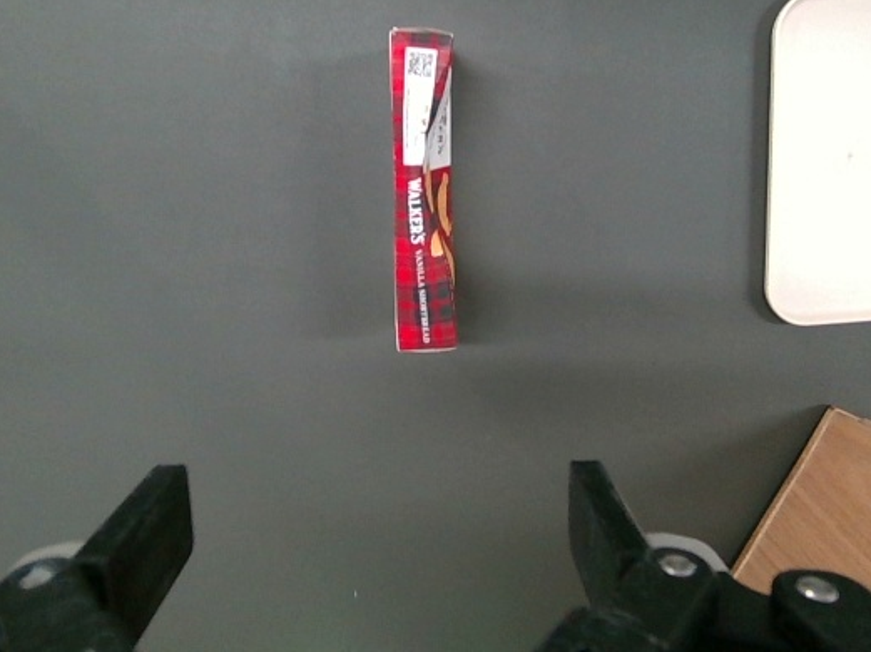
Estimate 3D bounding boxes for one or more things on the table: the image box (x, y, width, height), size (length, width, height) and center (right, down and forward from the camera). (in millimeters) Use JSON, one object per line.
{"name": "red shortbread box", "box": [390, 28, 68, 323], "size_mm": [206, 41, 113], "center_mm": [-8, -96, 458]}

